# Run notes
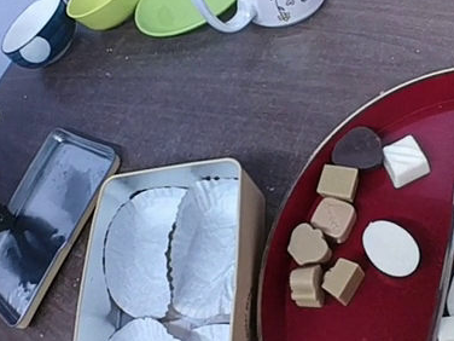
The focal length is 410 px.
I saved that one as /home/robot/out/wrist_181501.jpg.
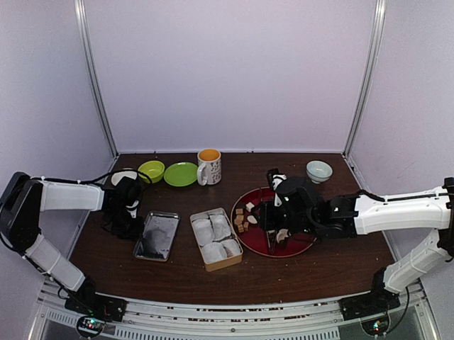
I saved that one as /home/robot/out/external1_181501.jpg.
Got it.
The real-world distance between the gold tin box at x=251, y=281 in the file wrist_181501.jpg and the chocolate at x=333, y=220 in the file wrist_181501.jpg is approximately 2.5 inches.
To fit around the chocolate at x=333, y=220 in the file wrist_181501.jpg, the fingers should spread 1.0 inches.
